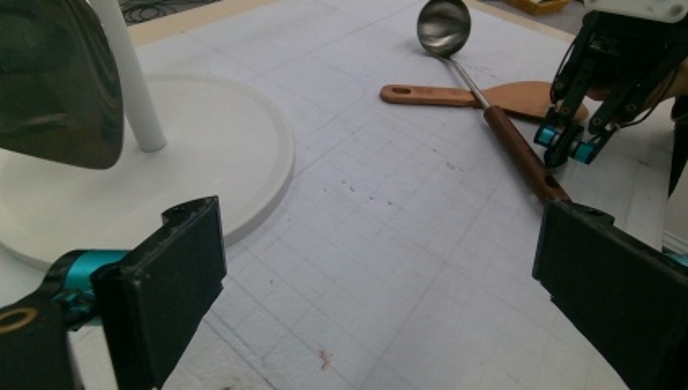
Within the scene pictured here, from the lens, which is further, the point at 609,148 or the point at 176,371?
the point at 609,148

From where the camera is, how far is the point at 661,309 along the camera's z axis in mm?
62

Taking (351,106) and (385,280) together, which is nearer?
(385,280)

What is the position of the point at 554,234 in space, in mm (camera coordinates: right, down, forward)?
(54, 10, 90)

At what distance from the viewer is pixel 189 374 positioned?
0.173 meters

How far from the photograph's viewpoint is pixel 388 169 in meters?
0.288

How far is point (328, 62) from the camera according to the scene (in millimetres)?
395

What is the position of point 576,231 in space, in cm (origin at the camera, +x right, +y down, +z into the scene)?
(5.5, 0.9, 8.3)

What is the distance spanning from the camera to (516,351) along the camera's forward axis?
0.652 ft

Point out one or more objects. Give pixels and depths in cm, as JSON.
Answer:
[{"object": "ladle", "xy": [511, 142], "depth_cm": 31.0}, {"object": "spatula", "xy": [453, 95], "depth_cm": 36.1}]

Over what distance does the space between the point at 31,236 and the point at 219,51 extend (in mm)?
264

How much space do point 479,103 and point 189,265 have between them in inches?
13.96

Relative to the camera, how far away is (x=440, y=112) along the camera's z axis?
351 millimetres

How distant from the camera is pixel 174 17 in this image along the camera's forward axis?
436 millimetres

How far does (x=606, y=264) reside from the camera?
7.4cm

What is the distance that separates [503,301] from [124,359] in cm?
21.3

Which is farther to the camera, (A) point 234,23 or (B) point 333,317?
(A) point 234,23

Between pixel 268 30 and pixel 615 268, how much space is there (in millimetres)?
449
